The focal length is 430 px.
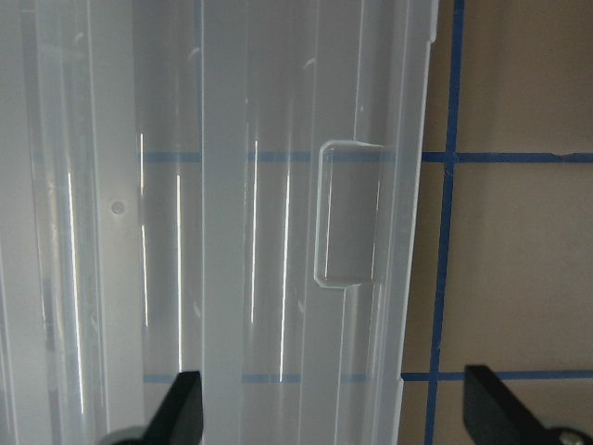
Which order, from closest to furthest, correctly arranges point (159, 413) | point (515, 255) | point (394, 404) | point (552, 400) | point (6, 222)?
point (159, 413), point (394, 404), point (6, 222), point (515, 255), point (552, 400)

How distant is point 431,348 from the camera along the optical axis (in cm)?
46.9

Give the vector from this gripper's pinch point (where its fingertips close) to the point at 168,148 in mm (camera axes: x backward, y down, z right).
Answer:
(-251, -128, -136)

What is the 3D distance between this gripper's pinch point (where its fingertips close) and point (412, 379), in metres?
0.356

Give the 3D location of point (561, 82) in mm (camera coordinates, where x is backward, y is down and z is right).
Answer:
(-419, -137, 256)

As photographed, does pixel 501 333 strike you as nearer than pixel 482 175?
No

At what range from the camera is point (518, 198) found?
0.440m

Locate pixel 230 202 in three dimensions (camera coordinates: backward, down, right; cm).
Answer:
(-42.7, -2.0, -6.8)

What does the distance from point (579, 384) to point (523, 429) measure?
473mm

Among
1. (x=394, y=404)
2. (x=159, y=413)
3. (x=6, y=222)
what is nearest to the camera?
(x=159, y=413)

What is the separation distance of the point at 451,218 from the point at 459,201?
0.73 inches

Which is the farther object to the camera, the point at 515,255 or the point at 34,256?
the point at 515,255

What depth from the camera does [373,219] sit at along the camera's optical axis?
39.9 centimetres

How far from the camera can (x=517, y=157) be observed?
1.416 feet

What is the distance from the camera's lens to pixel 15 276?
0.400 meters

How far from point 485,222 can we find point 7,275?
467 millimetres

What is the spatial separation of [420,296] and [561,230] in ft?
0.526

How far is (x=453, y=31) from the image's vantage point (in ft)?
1.337

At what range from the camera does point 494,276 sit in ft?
1.493

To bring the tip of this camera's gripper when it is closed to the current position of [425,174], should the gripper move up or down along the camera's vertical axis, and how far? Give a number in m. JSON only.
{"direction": "up", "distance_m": 0.106}

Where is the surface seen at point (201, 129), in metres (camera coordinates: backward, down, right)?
(-0.413, -0.089, -0.093)

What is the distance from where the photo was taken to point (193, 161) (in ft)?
1.366

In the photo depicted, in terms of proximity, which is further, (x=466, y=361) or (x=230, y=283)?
(x=466, y=361)

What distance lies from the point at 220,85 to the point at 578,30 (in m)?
0.347

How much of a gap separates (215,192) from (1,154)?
0.193m

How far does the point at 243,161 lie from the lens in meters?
0.423

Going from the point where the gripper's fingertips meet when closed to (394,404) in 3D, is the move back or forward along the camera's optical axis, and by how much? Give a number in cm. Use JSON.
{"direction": "forward", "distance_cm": 15.2}
